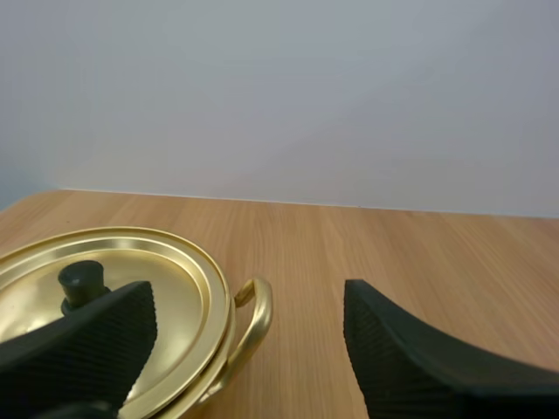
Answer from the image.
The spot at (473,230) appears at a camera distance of 0.470 metres.
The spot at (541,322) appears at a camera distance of 0.322 metres.
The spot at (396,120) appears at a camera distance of 0.443 metres.
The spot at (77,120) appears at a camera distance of 0.444 metres.
